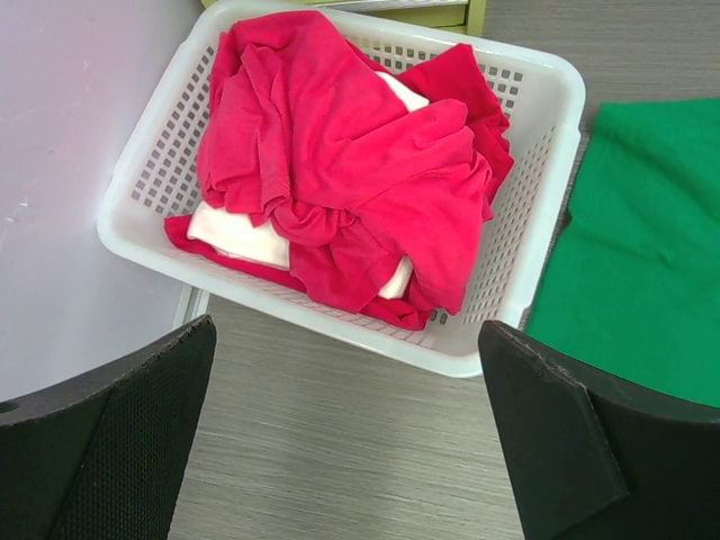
**Question:** Is the gripper to the right or left of the white slatted plastic basket at (538, 87) in the image?
**Answer:** Left.

**Question:** Is the robot's gripper left of the bright green cloth t-shirt at (628, 298) in this frame? True or false?
**Answer:** True.

**Question:** Which direction in the image, down or up, should the white slatted plastic basket at (538, 87) be moved toward the bright green cloth t-shirt at (628, 298)?
**Answer:** Down.

**Question:** If the gripper travels 50 centimetres the way it's pointing, do its fingertips stop short of the point level with the white slatted plastic basket at (538, 87)? True or false?
**Answer:** False.

